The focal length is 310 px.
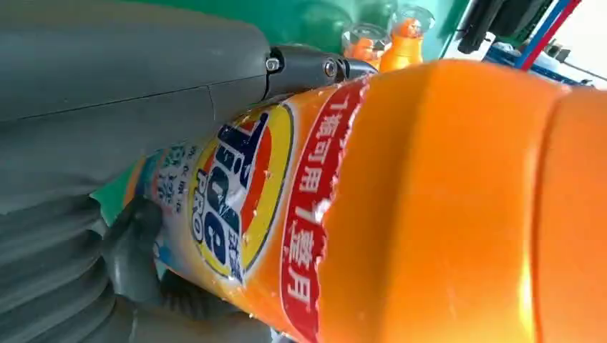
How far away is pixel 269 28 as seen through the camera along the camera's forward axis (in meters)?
0.299

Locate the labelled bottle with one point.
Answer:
[429, 201]

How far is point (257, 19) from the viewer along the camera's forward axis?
0.281 meters
